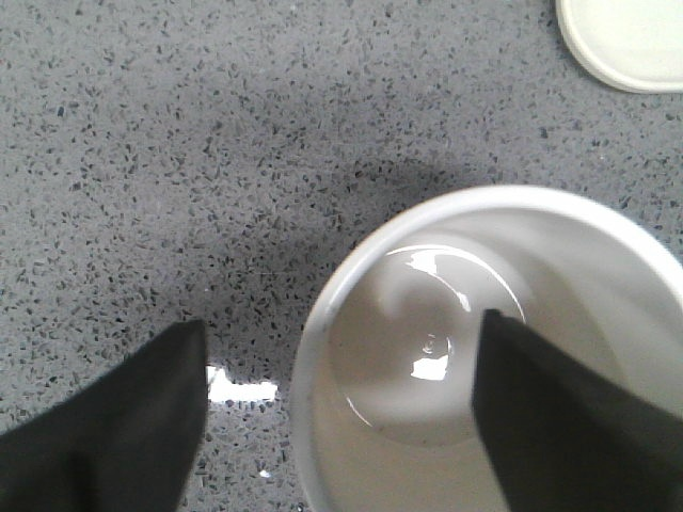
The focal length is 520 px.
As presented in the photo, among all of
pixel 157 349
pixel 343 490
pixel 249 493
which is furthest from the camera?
pixel 249 493

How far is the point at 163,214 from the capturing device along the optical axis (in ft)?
0.632

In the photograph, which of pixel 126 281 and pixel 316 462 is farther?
pixel 126 281

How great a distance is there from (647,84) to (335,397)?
0.161 metres

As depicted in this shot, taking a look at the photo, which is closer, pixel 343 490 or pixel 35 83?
pixel 343 490

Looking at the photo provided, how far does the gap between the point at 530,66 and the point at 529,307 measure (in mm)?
92

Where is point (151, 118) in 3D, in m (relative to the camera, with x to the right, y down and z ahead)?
(-0.071, -0.042, 0.194)

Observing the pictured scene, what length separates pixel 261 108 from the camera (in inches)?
7.74

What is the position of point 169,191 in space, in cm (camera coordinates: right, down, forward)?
(-6.4, -1.5, 19.3)

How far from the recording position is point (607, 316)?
0.479 ft

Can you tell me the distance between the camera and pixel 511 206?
0.115m

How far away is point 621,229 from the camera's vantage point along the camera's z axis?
4.51 inches

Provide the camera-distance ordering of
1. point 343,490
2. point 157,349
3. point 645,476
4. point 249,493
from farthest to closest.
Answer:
point 249,493 > point 343,490 > point 157,349 > point 645,476

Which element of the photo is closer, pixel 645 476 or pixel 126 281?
pixel 645 476

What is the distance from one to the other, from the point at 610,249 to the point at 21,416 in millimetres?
197

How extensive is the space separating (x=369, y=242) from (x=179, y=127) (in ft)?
0.375

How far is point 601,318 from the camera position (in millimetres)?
150

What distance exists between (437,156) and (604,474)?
141mm

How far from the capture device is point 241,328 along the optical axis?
0.629ft

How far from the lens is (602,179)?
0.201 m

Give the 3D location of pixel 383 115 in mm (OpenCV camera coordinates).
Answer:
(16, -44, 199)

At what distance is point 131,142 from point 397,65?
0.103 meters

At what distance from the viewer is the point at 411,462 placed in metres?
0.182
